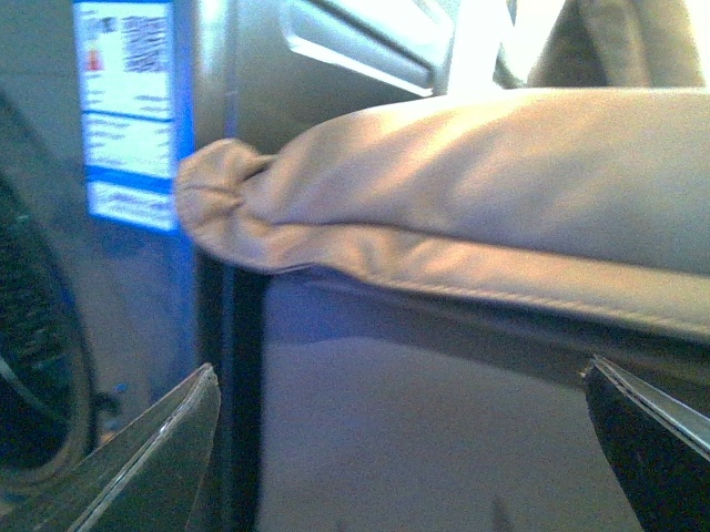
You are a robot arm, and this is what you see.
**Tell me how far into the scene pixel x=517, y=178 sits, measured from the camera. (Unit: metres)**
0.19

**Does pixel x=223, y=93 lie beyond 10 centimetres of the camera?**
yes

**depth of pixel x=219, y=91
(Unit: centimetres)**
23

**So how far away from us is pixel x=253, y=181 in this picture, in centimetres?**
23

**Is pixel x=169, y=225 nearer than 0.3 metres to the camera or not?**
yes

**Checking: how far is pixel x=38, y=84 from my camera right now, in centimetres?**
25

